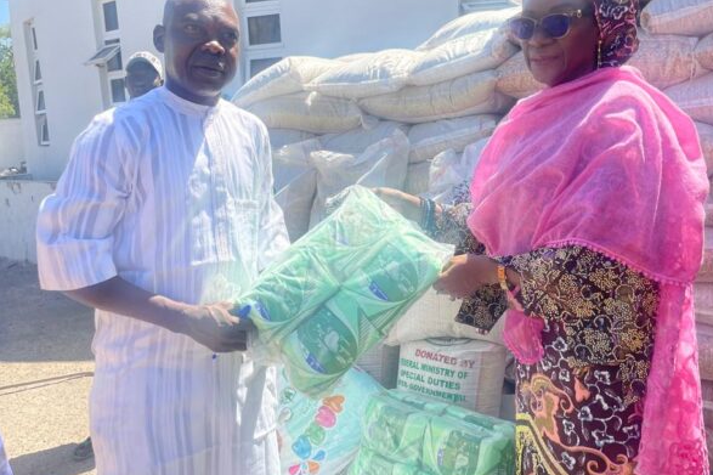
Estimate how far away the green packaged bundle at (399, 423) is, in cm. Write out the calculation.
Edge pixels: (402, 391), (388, 458)
Real size ≈ 25.2 cm
Size in pixels = √((402 - 388)² + (458 - 391)²) = 68 px
Focal length ≈ 650 px
Depth = focal length × real size / size in pixels = 650 × 25.2 / 68 = 240.9 cm
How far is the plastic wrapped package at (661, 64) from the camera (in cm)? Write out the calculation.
Edge pixels: (628, 64), (699, 64)
Real size ≈ 26.8 cm
Size in pixels = 699 - 628 = 71 px
Depth = focal length × real size / size in pixels = 650 × 26.8 / 71 = 245.4 cm
